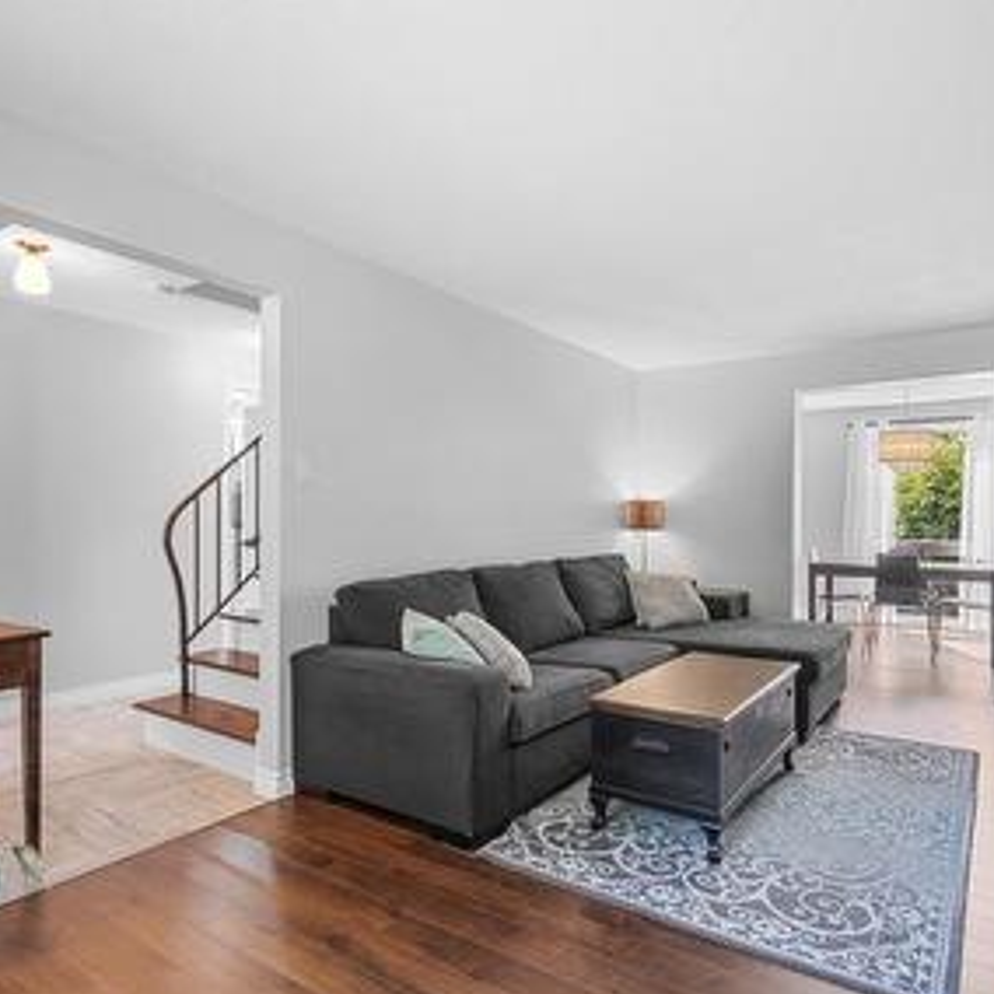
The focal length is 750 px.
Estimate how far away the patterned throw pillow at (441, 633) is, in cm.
300.0
